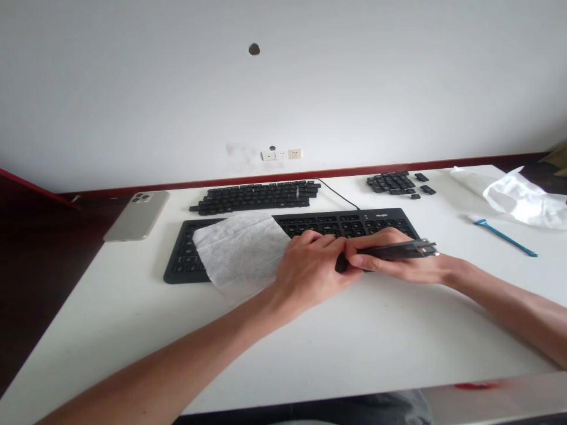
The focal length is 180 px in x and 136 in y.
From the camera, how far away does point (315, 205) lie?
38.1 centimetres

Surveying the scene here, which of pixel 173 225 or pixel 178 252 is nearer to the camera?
pixel 178 252

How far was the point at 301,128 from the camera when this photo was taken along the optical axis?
109.2 centimetres

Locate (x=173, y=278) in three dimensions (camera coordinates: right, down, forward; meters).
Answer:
(-0.171, 0.136, 0.294)

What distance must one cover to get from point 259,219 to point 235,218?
0.048 metres

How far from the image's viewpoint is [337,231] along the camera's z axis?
12.89 inches

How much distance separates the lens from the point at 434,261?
210 millimetres

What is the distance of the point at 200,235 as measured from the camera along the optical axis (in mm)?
337

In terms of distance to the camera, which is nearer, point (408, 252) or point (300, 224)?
point (408, 252)

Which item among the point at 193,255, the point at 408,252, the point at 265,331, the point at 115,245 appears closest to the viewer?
the point at 408,252

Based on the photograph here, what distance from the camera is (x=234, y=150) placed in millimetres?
1187

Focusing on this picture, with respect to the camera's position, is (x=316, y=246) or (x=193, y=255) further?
(x=193, y=255)

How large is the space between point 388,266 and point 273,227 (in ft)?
0.648

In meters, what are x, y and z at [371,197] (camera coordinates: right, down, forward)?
(0.193, -0.042, 0.389)

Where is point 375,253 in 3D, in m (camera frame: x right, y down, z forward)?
(0.112, 0.065, 0.217)

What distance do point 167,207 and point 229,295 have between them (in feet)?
0.932

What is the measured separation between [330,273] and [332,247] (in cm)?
4.3

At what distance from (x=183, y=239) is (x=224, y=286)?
0.138 m

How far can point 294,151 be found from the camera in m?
1.197

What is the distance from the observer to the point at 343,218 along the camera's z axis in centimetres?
34.3

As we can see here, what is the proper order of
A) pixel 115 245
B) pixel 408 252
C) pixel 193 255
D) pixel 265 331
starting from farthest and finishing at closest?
pixel 115 245
pixel 193 255
pixel 265 331
pixel 408 252

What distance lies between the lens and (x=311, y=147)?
1174mm

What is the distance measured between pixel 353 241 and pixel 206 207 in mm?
307
